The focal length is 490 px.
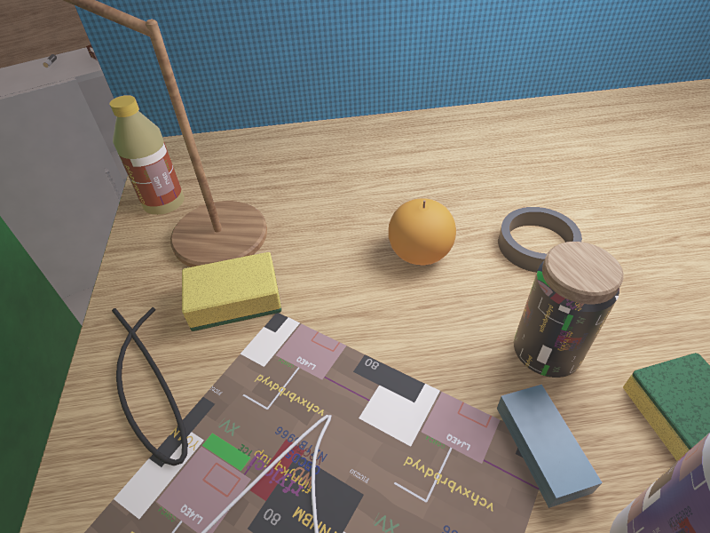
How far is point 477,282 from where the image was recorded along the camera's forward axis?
0.58m

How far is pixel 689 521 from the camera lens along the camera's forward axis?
285 millimetres

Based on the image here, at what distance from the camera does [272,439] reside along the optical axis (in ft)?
1.49

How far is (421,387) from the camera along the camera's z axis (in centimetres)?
48.6

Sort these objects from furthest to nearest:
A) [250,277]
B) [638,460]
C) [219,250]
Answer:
1. [219,250]
2. [250,277]
3. [638,460]

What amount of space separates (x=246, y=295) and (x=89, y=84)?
1204mm

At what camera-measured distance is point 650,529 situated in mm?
324

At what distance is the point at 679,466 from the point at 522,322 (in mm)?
191

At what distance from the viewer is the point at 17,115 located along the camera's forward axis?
1182 millimetres

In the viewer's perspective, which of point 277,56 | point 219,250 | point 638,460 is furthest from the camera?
point 277,56

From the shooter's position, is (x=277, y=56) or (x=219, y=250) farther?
(x=277, y=56)

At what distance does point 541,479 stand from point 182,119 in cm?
49.0

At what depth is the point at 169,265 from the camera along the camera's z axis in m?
0.62

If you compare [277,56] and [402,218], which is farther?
[277,56]

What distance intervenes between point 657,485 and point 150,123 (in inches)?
25.23

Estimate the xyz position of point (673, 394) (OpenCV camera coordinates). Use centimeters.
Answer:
(28.7, 11.6, 43.9)

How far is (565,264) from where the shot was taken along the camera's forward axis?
16.43 inches

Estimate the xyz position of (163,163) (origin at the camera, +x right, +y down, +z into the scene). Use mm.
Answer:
(-254, -137, 646)

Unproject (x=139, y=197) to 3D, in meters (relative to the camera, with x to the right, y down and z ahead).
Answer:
(-0.297, -0.095, 0.673)

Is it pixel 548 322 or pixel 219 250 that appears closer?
pixel 548 322

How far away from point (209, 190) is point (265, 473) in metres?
0.33

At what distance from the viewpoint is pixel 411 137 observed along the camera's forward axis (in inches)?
31.52

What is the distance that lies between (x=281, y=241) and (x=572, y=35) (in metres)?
0.59
